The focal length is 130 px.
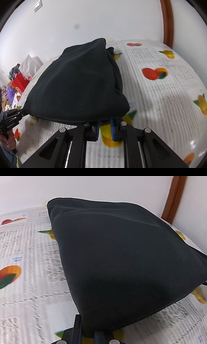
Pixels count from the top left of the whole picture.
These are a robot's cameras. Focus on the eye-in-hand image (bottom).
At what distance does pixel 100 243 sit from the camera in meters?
0.16

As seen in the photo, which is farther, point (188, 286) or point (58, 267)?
point (58, 267)

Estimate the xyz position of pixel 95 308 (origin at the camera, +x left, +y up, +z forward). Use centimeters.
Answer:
(0.6, -4.1, 10.5)

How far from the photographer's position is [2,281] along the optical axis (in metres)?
0.15

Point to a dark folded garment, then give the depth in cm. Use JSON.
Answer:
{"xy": [122, 270], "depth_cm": 13.5}

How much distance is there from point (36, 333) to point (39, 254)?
0.465 ft

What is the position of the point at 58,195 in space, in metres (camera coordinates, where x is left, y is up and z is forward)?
(0.150, 0.245, 0.410)

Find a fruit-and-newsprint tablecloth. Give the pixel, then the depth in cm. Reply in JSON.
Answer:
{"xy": [4, 299], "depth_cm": 12.7}

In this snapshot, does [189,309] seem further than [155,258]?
Yes

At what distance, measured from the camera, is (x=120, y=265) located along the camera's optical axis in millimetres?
140

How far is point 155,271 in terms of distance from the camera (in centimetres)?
14.4

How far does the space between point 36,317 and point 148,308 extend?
0.12 metres

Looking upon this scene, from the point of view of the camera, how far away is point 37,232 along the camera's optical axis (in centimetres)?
26.8

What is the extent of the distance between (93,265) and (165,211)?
2.287 ft

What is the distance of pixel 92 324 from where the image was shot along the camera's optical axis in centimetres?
9.5

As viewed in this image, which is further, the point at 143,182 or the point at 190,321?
the point at 143,182

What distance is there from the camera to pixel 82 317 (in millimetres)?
100

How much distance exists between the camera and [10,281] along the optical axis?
0.496ft

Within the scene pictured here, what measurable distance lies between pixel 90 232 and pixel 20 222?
0.845 feet
